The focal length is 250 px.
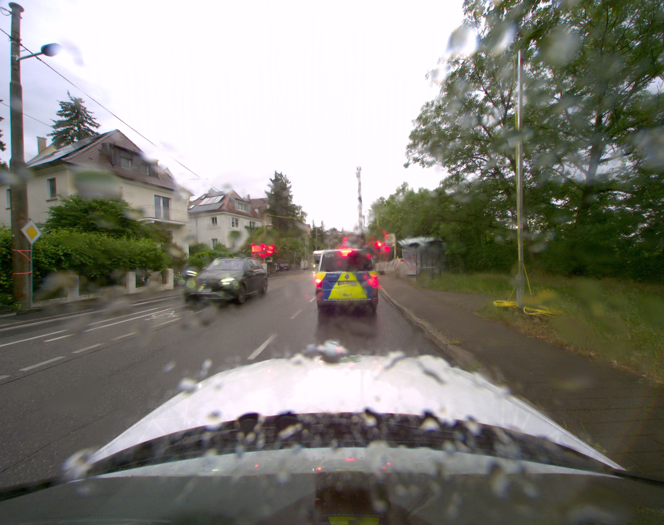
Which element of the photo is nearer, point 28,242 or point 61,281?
point 28,242

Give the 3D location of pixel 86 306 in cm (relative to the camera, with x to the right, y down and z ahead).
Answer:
(-862, 153, 858)

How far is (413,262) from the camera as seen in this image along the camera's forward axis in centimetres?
1898

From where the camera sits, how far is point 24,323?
6283 millimetres

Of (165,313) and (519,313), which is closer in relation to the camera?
(519,313)

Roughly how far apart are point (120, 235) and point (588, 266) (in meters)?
23.5

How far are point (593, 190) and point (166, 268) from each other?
21510 mm

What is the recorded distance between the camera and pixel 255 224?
134 ft

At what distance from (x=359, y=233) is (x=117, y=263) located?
4959 cm

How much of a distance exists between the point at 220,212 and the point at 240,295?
95.1 feet

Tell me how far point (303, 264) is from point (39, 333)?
43.0m

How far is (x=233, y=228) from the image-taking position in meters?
36.0

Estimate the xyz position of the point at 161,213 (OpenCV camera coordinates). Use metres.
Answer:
(-15.75, -4.20, 22.37)

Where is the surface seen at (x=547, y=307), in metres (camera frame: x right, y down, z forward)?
(4.12, 0.90, 4.85)

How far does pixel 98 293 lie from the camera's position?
10.3 metres

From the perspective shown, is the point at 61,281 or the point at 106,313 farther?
the point at 61,281

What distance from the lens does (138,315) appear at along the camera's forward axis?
7.29 m

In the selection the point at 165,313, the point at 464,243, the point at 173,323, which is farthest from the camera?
the point at 464,243

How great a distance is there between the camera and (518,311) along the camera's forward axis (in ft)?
16.0

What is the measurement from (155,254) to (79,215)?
4.38 meters

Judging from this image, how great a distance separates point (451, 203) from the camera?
41.3 feet

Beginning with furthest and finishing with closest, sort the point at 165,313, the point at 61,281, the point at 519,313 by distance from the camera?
the point at 61,281 > the point at 165,313 > the point at 519,313

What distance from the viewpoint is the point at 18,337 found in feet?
17.5
